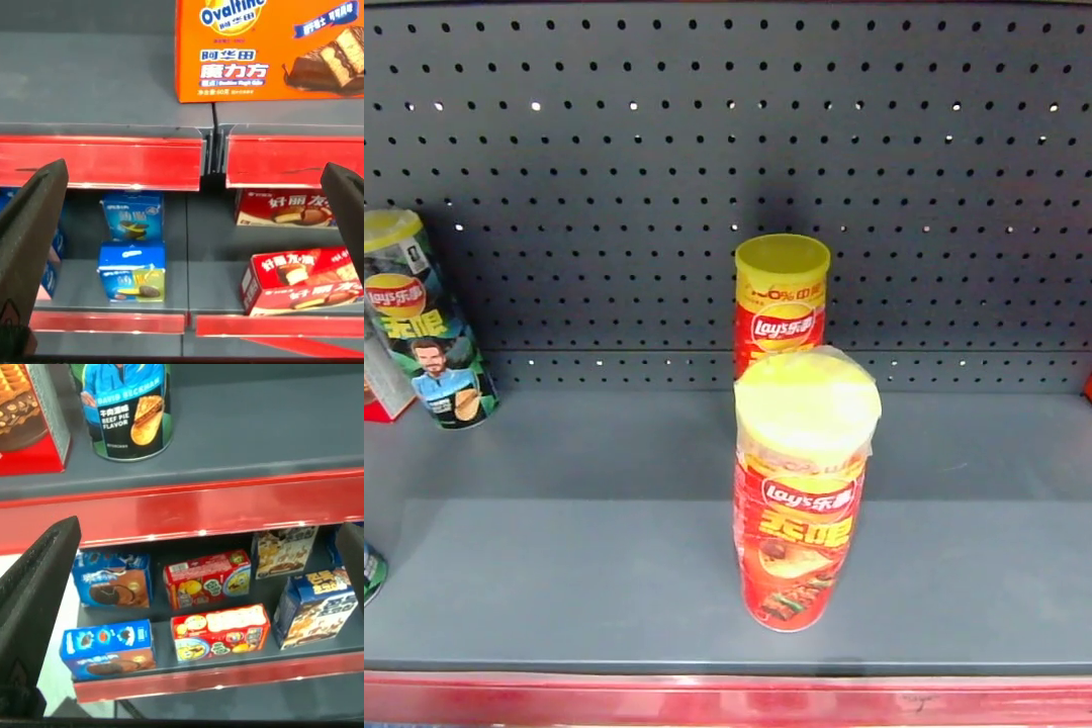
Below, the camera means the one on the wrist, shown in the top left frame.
* **pixel (x=284, y=228) camera distance (inches):** 25
* **z offset pixel (x=139, y=291) from the orange carton at (x=295, y=51) (inches):** 11
* **closest to lens, pixel (x=172, y=177) or pixel (x=70, y=252):** pixel (x=172, y=177)
* **distant one of pixel (x=350, y=62), pixel (x=223, y=203):** pixel (x=223, y=203)
* **dist pixel (x=223, y=203) to the orange carton at (x=295, y=51) (inches):** 18
* **direct distance pixel (x=70, y=252)–pixel (x=172, y=177) (inches):** 17
* **pixel (x=249, y=75) camera range (inches):** 10
* **distance between pixel (x=284, y=228) and pixel (x=139, y=291) (inches):** 12
